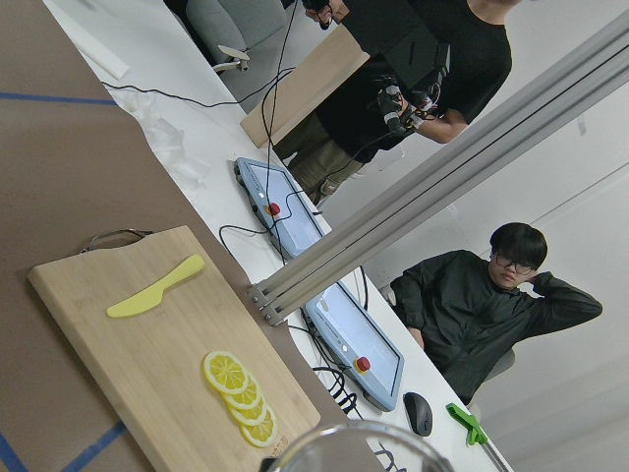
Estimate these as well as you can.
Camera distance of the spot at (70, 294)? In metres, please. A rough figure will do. Around 0.4 metres.
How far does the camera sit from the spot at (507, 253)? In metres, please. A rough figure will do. Around 1.7 metres.
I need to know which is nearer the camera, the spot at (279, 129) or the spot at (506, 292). The spot at (279, 129).
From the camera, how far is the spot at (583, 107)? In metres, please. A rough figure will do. Around 0.5 metres.
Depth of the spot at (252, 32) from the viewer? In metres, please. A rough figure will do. Around 2.3 metres.
